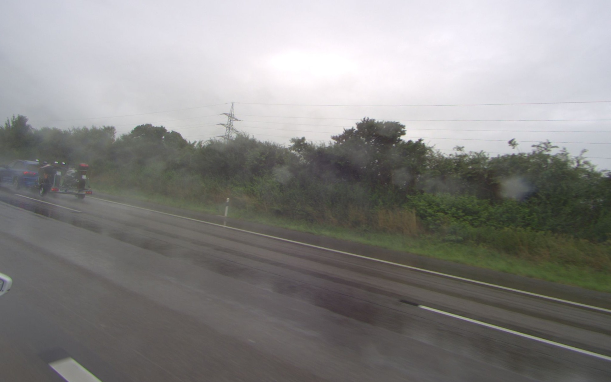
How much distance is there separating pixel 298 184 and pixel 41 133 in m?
47.7

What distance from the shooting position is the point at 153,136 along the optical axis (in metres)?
32.6

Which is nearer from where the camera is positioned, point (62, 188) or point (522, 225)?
point (62, 188)

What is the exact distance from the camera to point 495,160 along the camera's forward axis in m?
17.0

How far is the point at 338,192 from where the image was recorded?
20706mm

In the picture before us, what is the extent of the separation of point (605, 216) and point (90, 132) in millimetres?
51335

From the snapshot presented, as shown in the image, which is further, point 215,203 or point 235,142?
point 235,142

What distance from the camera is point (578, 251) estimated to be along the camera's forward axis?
12958 millimetres

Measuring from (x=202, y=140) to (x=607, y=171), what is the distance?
29870 millimetres

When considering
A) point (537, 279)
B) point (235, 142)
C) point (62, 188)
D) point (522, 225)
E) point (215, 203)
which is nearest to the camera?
point (537, 279)

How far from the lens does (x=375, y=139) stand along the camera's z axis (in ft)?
63.8

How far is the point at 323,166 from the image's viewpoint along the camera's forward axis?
23771mm

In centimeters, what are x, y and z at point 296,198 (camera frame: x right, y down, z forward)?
(-68, -5, 2087)

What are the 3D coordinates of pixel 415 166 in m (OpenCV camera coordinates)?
(6.76, -1.97, 19.60)

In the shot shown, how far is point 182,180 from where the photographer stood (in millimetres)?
27696

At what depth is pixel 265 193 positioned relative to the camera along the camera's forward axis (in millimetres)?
22668

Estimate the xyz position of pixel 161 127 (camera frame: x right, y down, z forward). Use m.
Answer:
(-14.56, -6.94, 31.48)

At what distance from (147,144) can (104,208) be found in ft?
72.8

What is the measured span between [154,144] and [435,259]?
29.5 metres

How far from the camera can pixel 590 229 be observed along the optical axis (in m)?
14.1

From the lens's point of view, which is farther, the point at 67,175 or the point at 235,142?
the point at 235,142

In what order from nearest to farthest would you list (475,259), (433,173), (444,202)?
(475,259) → (444,202) → (433,173)

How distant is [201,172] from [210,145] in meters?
2.50
